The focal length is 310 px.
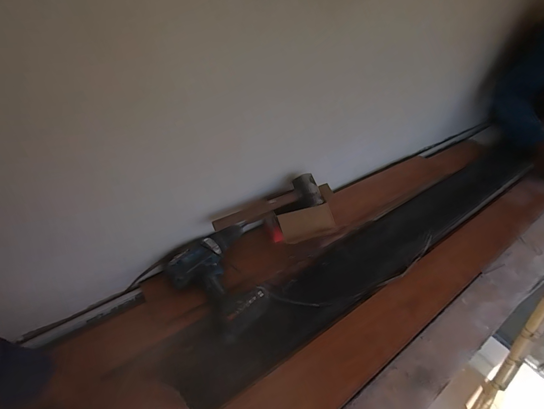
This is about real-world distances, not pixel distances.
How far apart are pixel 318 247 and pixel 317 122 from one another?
1.010 feet

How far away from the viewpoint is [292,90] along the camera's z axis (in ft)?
2.174

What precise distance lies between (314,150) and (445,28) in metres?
0.415

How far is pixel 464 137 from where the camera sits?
1.217 metres

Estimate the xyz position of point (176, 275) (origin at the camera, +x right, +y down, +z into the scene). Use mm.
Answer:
(-197, 147, 629)

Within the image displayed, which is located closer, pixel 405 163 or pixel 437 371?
pixel 437 371

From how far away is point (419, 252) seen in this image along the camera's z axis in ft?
2.540

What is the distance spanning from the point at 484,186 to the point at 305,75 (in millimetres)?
638

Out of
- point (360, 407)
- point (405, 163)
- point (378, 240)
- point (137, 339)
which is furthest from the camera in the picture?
point (405, 163)

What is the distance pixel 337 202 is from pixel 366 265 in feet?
0.580

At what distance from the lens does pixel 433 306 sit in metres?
0.661

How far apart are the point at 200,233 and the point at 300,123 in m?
0.351

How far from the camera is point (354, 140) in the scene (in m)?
0.835

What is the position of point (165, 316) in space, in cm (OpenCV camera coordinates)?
(-21.0, 22.1, 60.5)

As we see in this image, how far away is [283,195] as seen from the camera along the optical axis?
28.17 inches

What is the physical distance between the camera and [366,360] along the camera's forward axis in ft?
1.820

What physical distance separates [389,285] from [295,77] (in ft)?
1.652

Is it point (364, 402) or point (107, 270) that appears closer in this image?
point (364, 402)

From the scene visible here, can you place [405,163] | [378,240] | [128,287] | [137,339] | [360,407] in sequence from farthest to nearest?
[405,163] → [378,240] → [128,287] → [137,339] → [360,407]

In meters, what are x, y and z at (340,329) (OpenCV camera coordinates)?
(0.135, 0.246, 0.602)

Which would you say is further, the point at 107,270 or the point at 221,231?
the point at 221,231

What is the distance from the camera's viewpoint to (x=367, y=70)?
2.367ft

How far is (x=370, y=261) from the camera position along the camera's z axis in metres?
0.744
